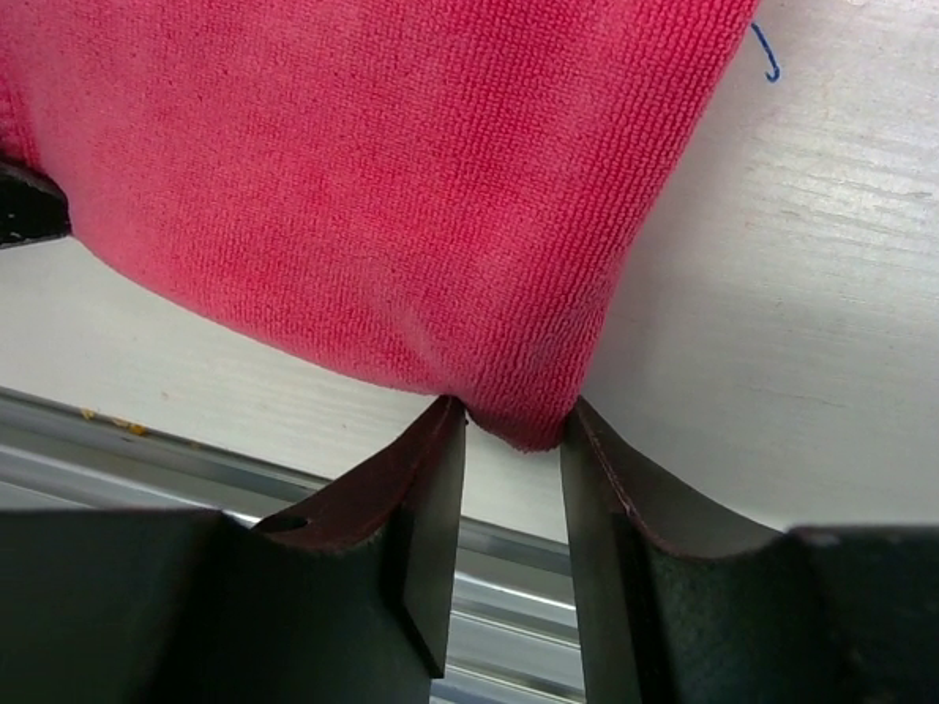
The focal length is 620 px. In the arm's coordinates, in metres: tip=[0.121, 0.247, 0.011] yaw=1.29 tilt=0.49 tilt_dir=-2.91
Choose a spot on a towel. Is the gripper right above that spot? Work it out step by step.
Towel: at (365, 153)
Spot straight below the gripper: (511, 409)
Offset right in the picture ~ -0.028 m
Offset up in the picture ~ 0.060 m
Picture right, in the arm's axes = (cos(yaw), sin(yaw)) = (cos(1.29), sin(1.29)) = (0.277, 0.961)
Picture up, in the arm's axes = (-sin(yaw), cos(yaw)) = (-0.961, 0.277)
Move = offset right * picture right + offset up * picture up = -0.028 * (0.277, 0.961) + 0.060 * (-0.961, 0.277) = (-0.065, -0.010) m
Goal = tip + move = (0.121, 0.247) + (-0.065, -0.010) = (0.056, 0.237) m
Distance to move = sqrt((-0.065)**2 + (-0.010)**2) = 0.066 m
Lined up (within 0.02 m)? 0.066 >= 0.02, so no
